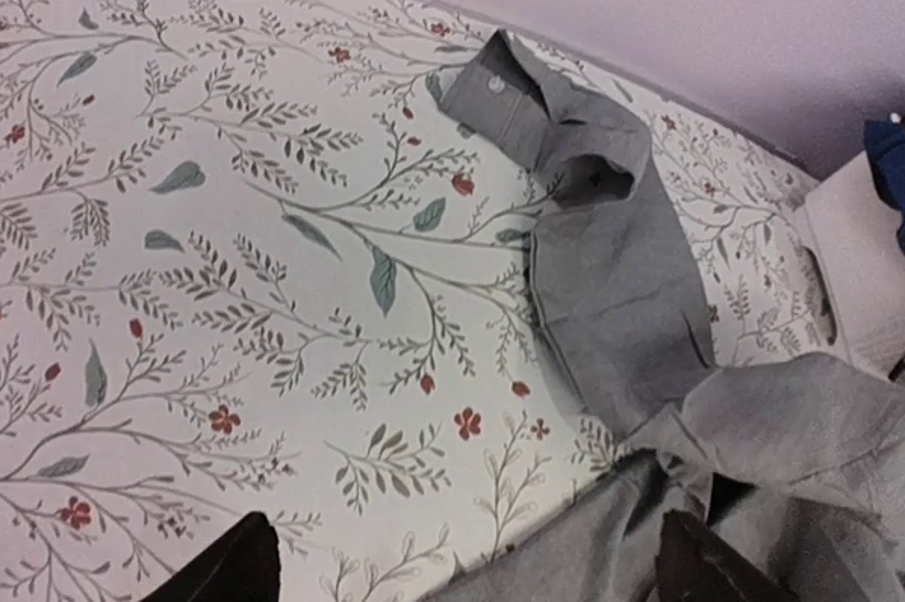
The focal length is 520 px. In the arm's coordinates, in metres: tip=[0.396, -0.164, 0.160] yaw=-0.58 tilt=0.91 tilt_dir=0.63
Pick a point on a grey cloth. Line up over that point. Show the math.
Grey cloth: pixel (751, 416)
Where the gripper would land: (332, 503)
Offset right in the image ≈ 0.202 m
Offset up in the image ≈ 0.038 m
Image right, in the arm's axes = (cos(yaw), sin(yaw)) = (cos(-0.58), sin(-0.58)) = (0.836, -0.548)
Image up, in the arm's axes = (-sin(yaw), cos(yaw)) = (0.548, 0.836)
Move = offset right * image right + offset up * image up = 0.202 * (0.836, -0.548) + 0.038 * (0.548, 0.836) = (0.190, -0.079) m
New position = tip + move = (0.396, -0.164) + (0.190, -0.079) = (0.586, -0.243) m
Distance to move = sqrt(0.190^2 + (-0.079)^2) = 0.206 m
Already lined up (within 0.02 m)? 0.206 >= 0.02, so no
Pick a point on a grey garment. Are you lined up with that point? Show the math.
Grey garment: pixel (616, 285)
Where the gripper would land: (332, 503)
Offset right in the image ≈ 0.177 m
Offset up in the image ≈ 0.140 m
Image right, in the arm's axes = (cos(yaw), sin(yaw)) = (cos(-0.58), sin(-0.58)) = (0.836, -0.548)
Image up, in the arm's axes = (-sin(yaw), cos(yaw)) = (0.548, 0.836)
Move = offset right * image right + offset up * image up = 0.177 * (0.836, -0.548) + 0.140 * (0.548, 0.836) = (0.225, 0.020) m
New position = tip + move = (0.396, -0.164) + (0.225, 0.020) = (0.621, -0.144) m
Distance to move = sqrt(0.225^2 + 0.020^2) = 0.226 m
Lined up (within 0.02 m)? 0.226 >= 0.02, so no
